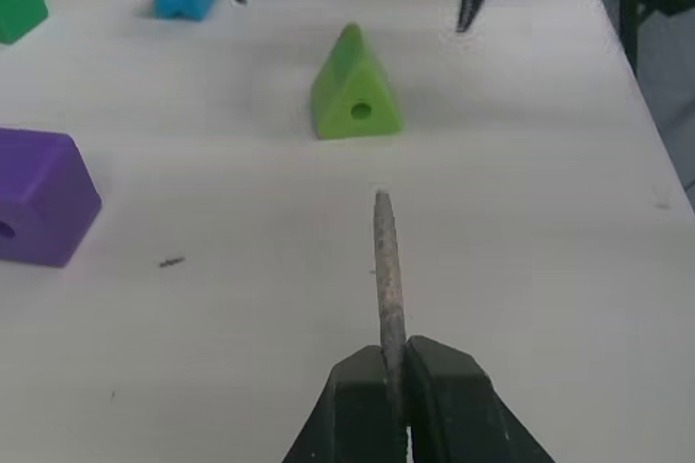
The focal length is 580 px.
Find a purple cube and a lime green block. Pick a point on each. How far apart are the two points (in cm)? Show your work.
Purple cube: pixel (19, 194), depth: about 15.6 cm
Lime green block: pixel (353, 105), depth: about 20.1 cm
Offset in the image plane: about 10.0 cm
Depth offset = 20.1 - 15.6 = 4.5 cm
Total distance = sqrt(offset in the image plane^2 + depth offset^2) = sqrt(10.0^2 + 4.5^2) = 11.0 cm
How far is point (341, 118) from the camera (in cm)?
20.4
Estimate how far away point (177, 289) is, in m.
0.168
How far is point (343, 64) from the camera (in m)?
0.201
